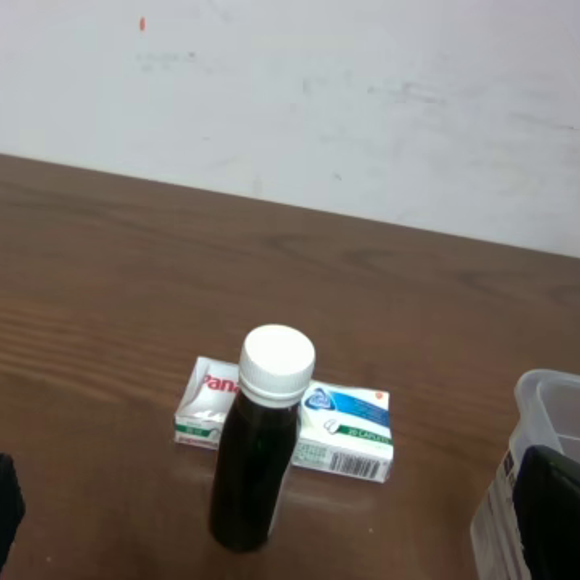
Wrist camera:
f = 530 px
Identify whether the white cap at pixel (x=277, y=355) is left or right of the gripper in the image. Right.
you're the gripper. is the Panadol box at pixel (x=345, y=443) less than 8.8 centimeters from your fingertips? No.
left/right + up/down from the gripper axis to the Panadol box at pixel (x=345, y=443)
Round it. Right 2 inches, down 5 inches.
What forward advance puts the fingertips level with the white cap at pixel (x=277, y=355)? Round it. 4 inches.
